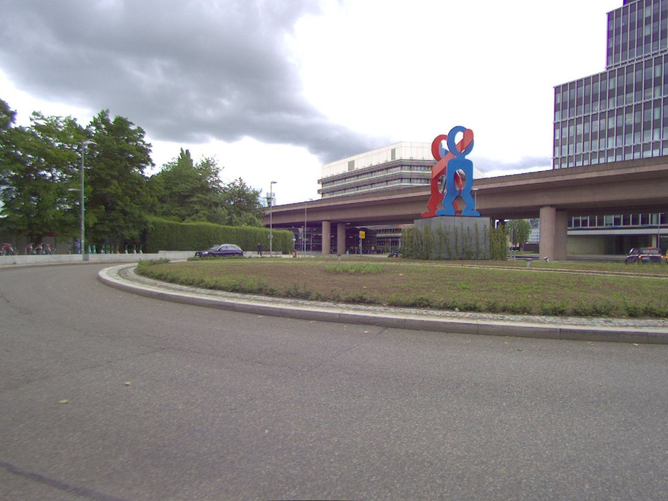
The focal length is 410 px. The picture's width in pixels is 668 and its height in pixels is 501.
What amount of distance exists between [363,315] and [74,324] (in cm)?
534

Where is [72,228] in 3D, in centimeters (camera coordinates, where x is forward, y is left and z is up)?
(3802, 2497, 205)

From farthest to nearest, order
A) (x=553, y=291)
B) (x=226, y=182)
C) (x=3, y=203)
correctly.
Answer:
(x=226, y=182) → (x=3, y=203) → (x=553, y=291)

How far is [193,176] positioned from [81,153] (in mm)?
21712

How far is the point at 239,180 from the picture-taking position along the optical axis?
67.9 m

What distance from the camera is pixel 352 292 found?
9402 millimetres

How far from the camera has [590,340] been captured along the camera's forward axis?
6560 mm

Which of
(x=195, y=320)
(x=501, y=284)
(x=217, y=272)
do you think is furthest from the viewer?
(x=217, y=272)

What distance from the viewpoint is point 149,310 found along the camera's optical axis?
869 cm

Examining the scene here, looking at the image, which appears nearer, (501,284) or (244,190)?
(501,284)

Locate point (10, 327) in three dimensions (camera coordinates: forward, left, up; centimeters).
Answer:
(698, 571, -131)

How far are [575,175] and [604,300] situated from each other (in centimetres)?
5371

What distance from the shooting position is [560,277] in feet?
40.7

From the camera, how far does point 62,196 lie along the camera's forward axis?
118 ft

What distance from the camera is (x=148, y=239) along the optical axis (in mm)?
45858

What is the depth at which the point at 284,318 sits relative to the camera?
805cm

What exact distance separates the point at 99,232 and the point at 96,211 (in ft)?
6.88

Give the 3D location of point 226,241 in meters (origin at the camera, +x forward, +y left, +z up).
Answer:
(57.64, 15.25, 1.30)

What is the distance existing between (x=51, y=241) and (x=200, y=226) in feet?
54.3

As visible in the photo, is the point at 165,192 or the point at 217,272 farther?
the point at 165,192

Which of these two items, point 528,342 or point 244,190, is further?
point 244,190

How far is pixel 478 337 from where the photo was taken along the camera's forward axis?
678cm

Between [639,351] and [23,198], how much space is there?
140 ft
